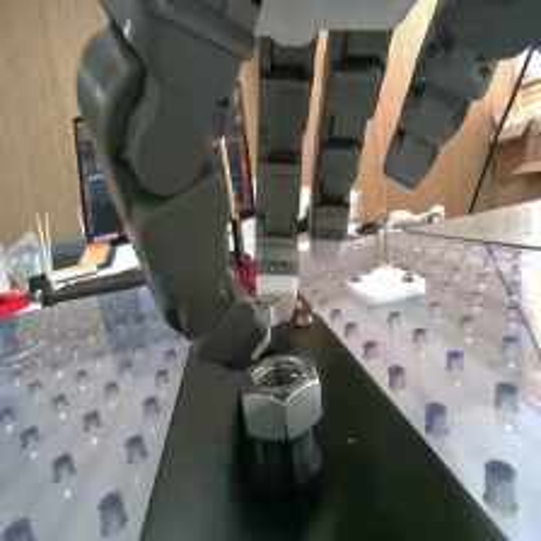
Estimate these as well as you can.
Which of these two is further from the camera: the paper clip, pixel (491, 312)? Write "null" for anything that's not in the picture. null
How far off is the silver hex nut from whoever took this picture (inches)? Write "null" for anything that's not in the picture. 2.9 in
Please give distance of the black plate located at (361, 472) from pixel (249, 474). [inches]
Write "null" for anything that's not in the picture. 1.1 in
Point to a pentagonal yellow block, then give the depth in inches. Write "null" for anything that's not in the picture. null
